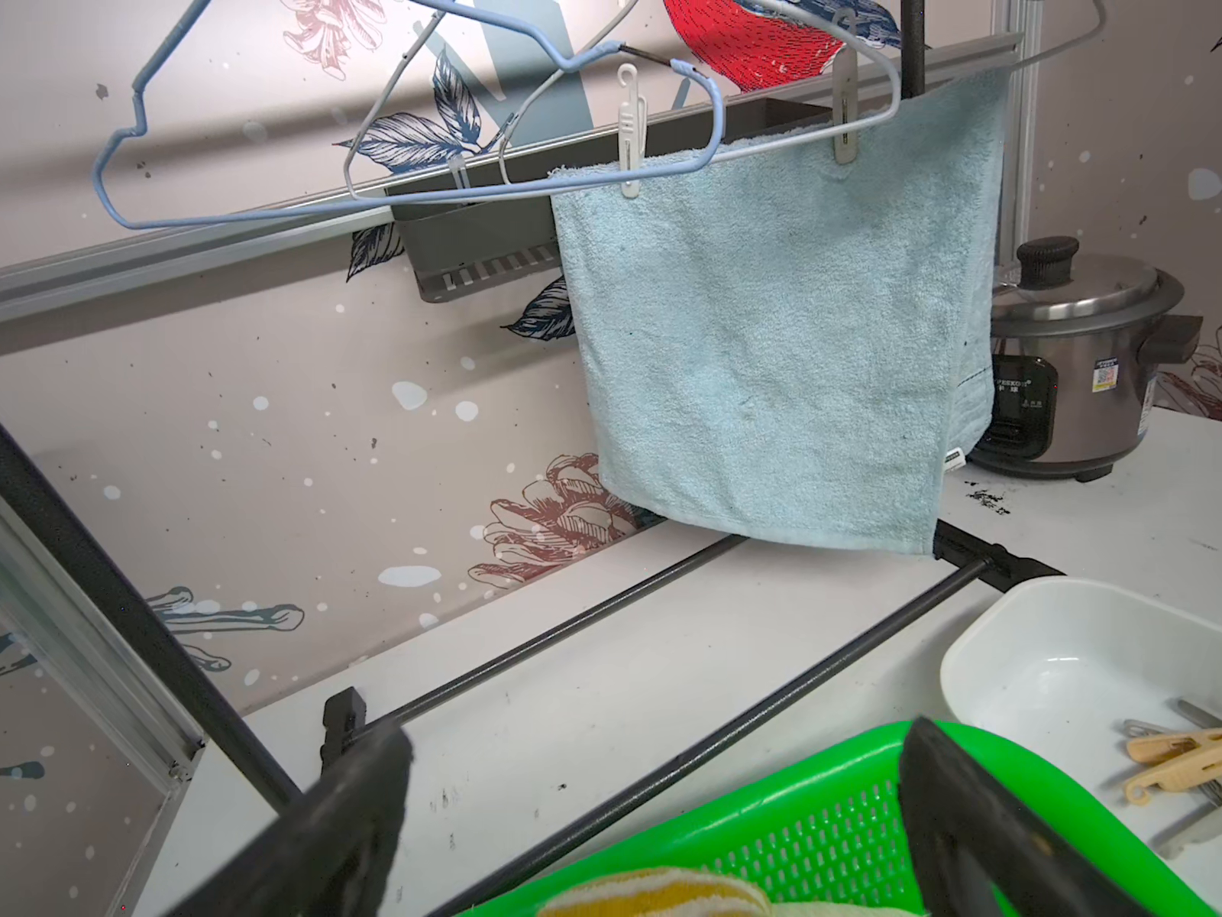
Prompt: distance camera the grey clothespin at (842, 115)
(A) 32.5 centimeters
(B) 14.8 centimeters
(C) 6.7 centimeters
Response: A

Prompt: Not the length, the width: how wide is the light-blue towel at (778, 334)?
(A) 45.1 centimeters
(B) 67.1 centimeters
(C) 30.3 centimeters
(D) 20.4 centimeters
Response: C

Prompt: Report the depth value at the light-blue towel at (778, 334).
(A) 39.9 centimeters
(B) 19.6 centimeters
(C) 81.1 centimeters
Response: A

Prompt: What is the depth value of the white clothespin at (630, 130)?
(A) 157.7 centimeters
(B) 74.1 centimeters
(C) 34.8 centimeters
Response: C

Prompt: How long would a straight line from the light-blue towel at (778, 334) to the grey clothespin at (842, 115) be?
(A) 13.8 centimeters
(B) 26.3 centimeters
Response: A

